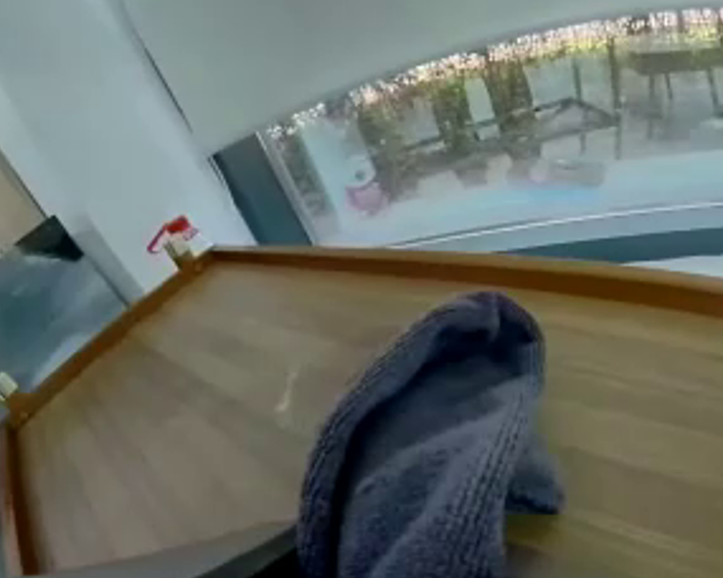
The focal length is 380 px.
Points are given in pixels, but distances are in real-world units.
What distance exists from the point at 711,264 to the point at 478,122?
1.596ft

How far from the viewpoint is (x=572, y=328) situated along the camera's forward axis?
16.6 centimetres

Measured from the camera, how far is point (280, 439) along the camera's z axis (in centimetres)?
17.4

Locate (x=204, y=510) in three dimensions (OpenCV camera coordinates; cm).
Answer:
(-7.3, 10.1, 15.0)

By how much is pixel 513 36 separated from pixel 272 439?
1.441ft

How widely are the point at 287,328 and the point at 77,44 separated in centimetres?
52.8

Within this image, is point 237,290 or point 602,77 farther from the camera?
point 602,77

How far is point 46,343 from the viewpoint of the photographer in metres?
0.36

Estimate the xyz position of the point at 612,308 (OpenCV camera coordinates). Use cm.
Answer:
(12.2, 0.7, 16.5)

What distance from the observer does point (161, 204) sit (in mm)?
530

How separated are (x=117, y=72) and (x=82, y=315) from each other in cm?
35.8

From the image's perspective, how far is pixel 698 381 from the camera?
118mm

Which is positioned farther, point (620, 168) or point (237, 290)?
point (620, 168)

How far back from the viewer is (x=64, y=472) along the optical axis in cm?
20.2

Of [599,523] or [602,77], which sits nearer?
[599,523]

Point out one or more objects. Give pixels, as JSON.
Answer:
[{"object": "cloth", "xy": [422, 442]}]

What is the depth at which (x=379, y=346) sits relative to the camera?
0.21 meters

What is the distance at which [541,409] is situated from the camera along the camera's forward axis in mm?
138
